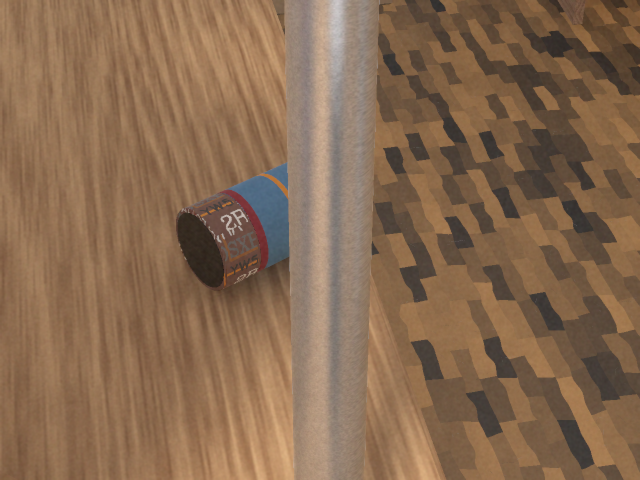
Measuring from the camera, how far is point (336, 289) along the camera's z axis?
7.61 inches

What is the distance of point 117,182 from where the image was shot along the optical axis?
40.9 cm

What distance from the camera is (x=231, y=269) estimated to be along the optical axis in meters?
0.353

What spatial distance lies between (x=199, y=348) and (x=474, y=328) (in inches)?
37.26

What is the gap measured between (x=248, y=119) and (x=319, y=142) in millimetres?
265

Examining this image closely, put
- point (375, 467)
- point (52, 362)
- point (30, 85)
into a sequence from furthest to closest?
point (30, 85), point (52, 362), point (375, 467)

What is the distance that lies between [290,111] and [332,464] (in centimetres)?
7.0

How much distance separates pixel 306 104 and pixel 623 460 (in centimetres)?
102.0

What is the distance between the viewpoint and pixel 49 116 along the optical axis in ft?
1.446

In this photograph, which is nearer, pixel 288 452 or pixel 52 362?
pixel 288 452

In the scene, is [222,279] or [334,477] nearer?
[334,477]

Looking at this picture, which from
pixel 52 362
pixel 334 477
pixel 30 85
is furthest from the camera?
pixel 30 85

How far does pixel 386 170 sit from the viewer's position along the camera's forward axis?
1.493 metres

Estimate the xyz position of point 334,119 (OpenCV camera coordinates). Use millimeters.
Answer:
(2, -17, 174)

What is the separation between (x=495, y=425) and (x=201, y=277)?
0.839 m

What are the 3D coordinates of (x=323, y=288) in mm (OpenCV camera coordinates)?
(1, 7, 193)

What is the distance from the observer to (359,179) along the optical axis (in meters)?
0.182

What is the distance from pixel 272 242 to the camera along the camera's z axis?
0.359 metres

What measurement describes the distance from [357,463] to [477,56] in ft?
5.016

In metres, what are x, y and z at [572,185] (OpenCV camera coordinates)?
(0.297, -0.064, 1.469)

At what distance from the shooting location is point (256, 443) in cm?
31.9

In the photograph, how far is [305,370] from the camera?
20.6cm

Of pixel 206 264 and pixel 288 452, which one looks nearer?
pixel 288 452
